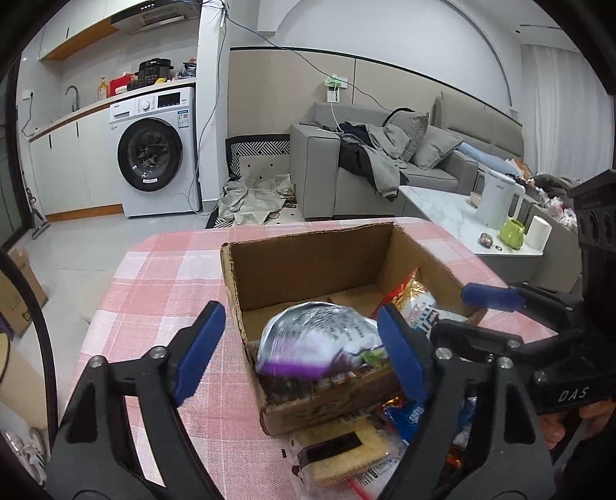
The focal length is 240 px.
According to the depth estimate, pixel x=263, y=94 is 214 centimeters from the camera.
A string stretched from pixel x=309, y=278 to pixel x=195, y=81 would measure 204 centimeters.
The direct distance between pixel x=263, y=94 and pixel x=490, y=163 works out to 285 centimeters.
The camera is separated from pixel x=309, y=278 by 34 centimeters.
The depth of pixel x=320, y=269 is 33 centimeters.
